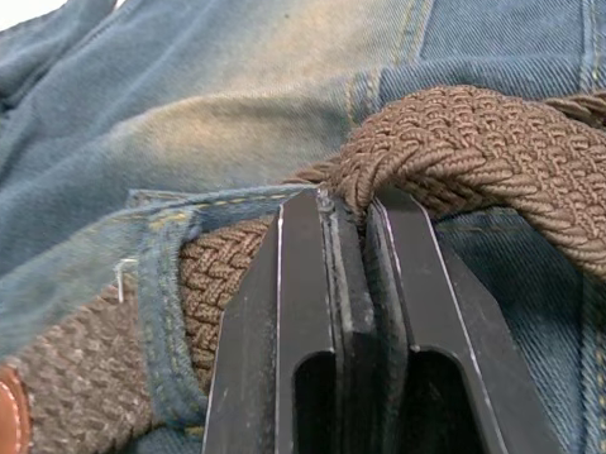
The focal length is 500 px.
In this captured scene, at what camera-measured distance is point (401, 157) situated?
0.081m

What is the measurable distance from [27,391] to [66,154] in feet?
0.461

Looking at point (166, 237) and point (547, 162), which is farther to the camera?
point (166, 237)

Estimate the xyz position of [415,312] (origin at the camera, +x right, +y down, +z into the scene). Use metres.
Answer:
(0.014, 0.010, 0.061)

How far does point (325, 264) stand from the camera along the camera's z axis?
2.71 inches

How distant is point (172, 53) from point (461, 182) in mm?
205

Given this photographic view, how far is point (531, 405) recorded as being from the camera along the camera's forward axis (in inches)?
2.15

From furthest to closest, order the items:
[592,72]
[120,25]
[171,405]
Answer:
1. [120,25]
2. [592,72]
3. [171,405]

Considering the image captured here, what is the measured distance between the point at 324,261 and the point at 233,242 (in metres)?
0.042

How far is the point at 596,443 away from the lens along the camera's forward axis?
0.084m

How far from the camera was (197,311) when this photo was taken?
10.1 cm

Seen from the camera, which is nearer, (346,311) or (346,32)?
(346,311)

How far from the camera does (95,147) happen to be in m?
0.205

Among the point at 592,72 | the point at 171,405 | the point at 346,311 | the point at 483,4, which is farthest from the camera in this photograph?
the point at 483,4

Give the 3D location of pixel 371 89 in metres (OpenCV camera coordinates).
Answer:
(0.022, -0.045, 0.158)

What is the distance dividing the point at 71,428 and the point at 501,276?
0.303 ft

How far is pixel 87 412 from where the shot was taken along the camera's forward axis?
0.335ft

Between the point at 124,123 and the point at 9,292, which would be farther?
the point at 124,123

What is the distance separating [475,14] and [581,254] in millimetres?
126

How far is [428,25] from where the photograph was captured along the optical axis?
0.585 feet

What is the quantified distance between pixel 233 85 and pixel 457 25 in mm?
91

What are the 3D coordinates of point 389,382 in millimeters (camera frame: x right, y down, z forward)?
(11, 19, 62)

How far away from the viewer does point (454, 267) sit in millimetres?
68
